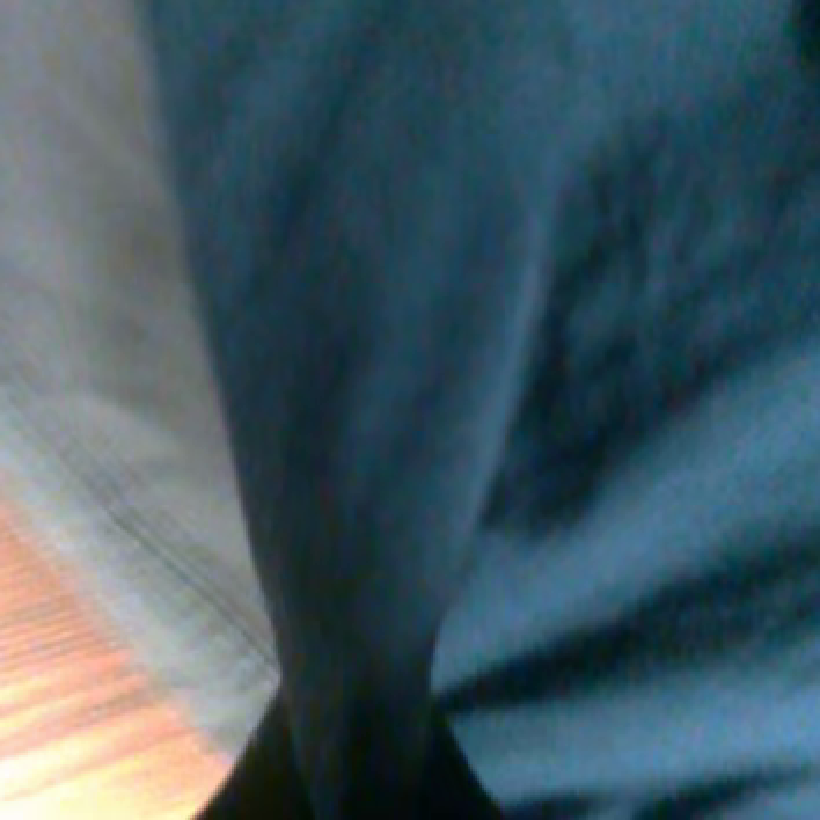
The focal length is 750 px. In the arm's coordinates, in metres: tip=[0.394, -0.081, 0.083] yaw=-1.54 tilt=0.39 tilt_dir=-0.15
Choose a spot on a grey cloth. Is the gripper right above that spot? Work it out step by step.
Grey cloth: at (12, 290)
Spot straight below the gripper: (324, 527)
Error right in the image ≈ -0.070 m
Error up in the image ≈ 0.055 m
Image right, in the arm's axes = (cos(yaw), sin(yaw)) = (cos(-1.54), sin(-1.54)) = (0.031, -1.000)
Image up, in the arm's axes = (-sin(yaw), cos(yaw)) = (1.000, 0.031)
Move = error right × image right + error up × image up = -0.070 × (0.031, -1.000) + 0.055 × (1.000, 0.031) = (0.053, 0.072) m
Goal = tip + move = (0.394, -0.081) + (0.053, 0.072) = (0.447, -0.009) m
Distance to move = √(0.053² + 0.072²) = 0.089 m
Lined up (within 0.02 m)? 0.089 ≥ 0.02, so no
